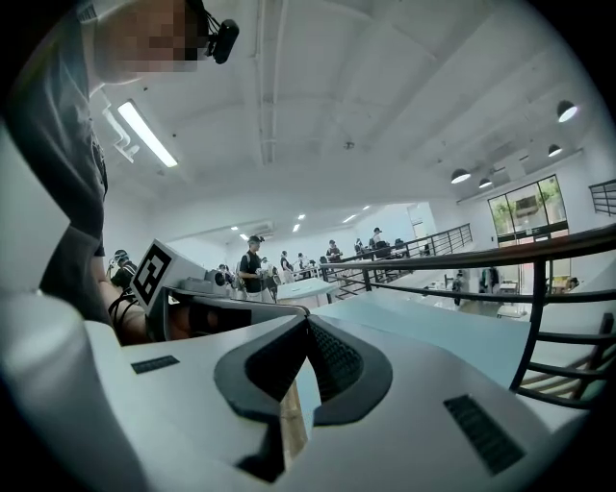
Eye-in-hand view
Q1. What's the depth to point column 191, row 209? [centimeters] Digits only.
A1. 267.9

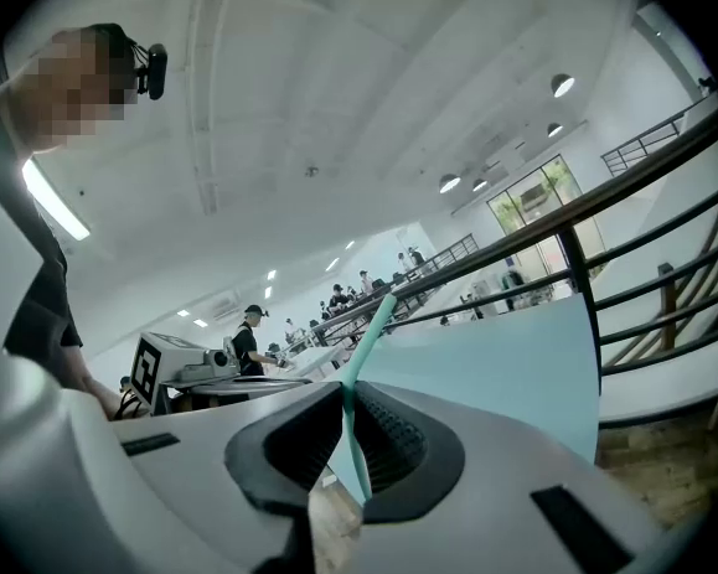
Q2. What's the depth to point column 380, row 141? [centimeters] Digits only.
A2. 329.5

